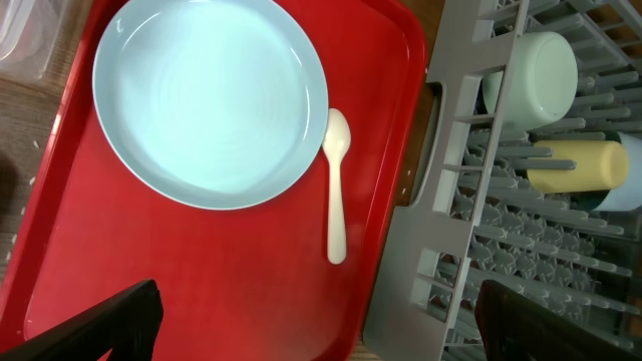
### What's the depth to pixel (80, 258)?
24.3 centimeters

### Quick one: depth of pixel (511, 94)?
34.4 centimeters

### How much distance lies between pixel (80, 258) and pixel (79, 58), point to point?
14.6 centimeters

